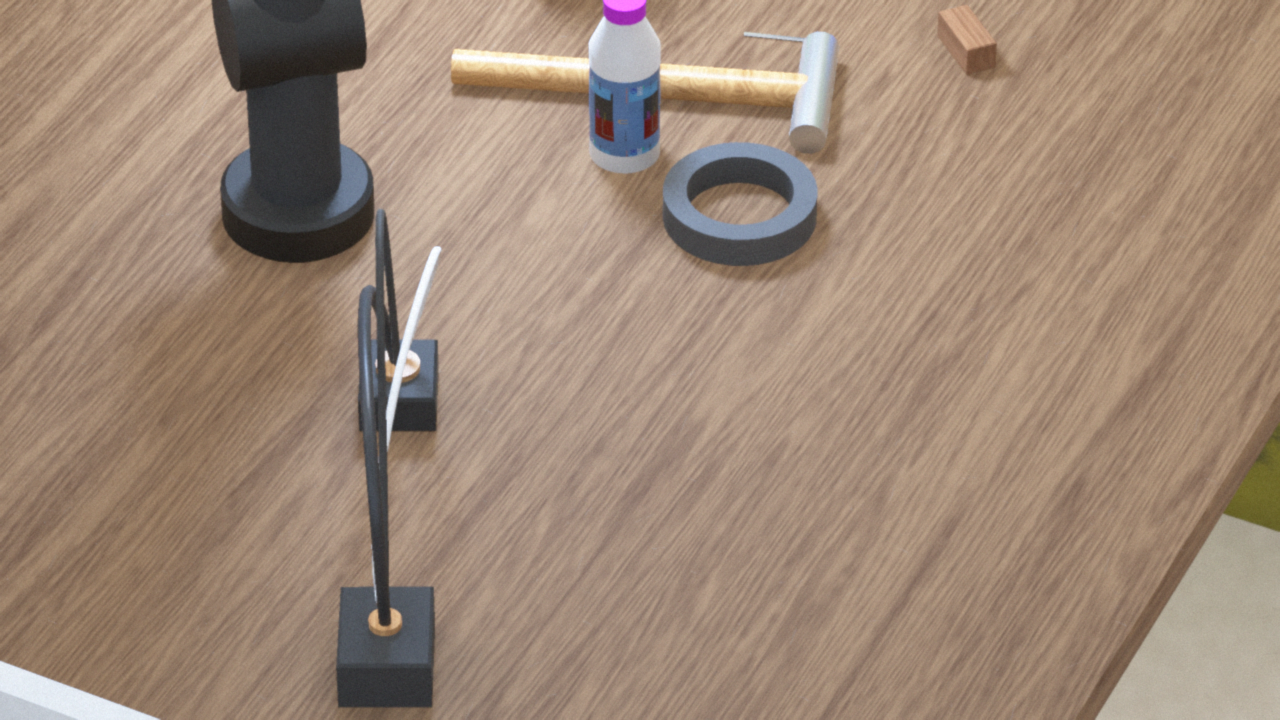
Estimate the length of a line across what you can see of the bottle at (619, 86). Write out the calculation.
Physical span ≈ 5.0 cm
Opposite edges: (589, 86), (659, 86)
Span in pixels = 659 − 589 = 70 px
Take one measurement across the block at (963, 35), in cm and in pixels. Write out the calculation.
Physical span ≈ 5.6 cm
Opposite edges: (944, 10), (988, 68)
Span in pixels = √((988 − 944)² + (68 − 10)²) = 73 px
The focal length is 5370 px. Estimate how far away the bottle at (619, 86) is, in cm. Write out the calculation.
Depth = focal length × physical span ÷ span in pixels = 5370 × 5.0 ÷ 70 = 383.6 cm
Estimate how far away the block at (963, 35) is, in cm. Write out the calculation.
Depth = focal length × physical span ÷ span in pixels = 5370 × 5.6 ÷ 73 = 411.9 cm
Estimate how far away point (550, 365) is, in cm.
368.2
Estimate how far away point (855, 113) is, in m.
3.894
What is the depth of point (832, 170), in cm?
384.4
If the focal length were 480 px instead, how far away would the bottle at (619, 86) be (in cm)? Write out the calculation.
Depth = focal length × physical span ÷ span in pixels = 480 × 5.0 ÷ 70 = 34.3 cm
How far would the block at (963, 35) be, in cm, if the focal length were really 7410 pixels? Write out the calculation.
Depth = focal length × physical span ÷ span in pixels = 7410 × 5.6 ÷ 73 = 568.4 cm
